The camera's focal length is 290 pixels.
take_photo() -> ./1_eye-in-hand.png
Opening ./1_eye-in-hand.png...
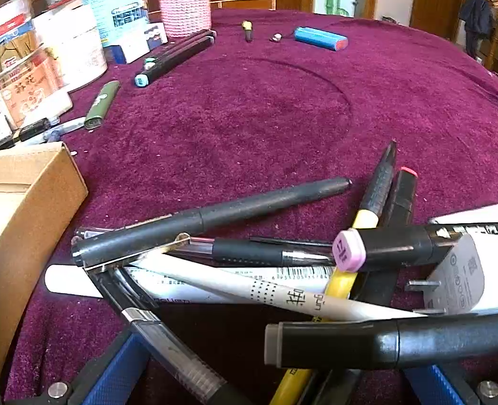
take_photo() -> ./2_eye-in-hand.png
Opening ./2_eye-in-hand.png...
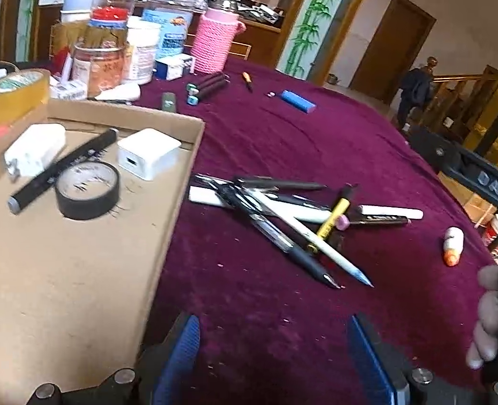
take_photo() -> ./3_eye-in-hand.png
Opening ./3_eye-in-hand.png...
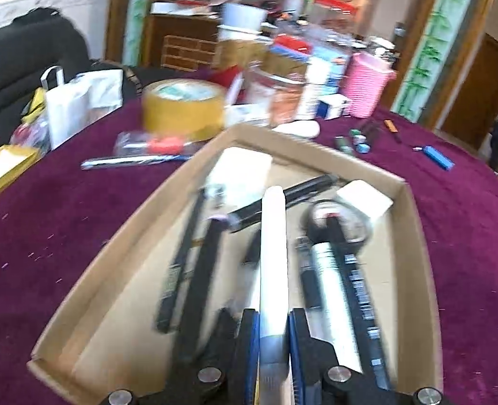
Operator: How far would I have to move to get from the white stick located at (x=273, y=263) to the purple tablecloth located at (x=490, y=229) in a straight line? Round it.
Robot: 0.46m
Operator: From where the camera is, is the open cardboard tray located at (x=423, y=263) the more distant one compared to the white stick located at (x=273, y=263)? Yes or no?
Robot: yes
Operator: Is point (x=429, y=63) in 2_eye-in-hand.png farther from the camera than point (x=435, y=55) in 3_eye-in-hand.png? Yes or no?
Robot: yes
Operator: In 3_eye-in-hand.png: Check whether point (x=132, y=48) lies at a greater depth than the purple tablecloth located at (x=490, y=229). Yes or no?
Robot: yes
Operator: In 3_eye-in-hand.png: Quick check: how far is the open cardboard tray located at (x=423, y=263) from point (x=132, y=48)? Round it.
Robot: 1.73m
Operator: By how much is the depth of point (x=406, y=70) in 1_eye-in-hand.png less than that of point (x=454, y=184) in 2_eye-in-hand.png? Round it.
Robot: 1.60m
